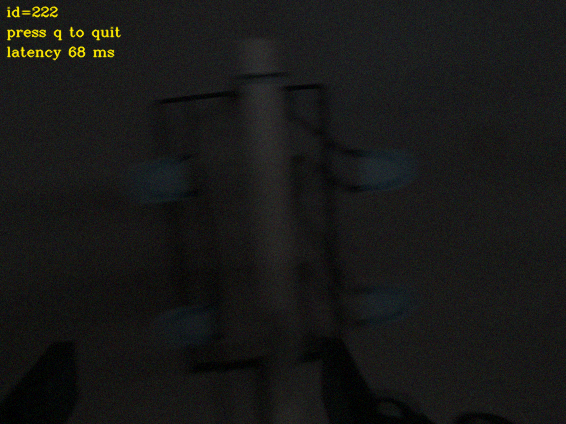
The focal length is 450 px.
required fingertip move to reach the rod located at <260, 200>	right 2.5cm; up 4.9cm; forward 5.3cm
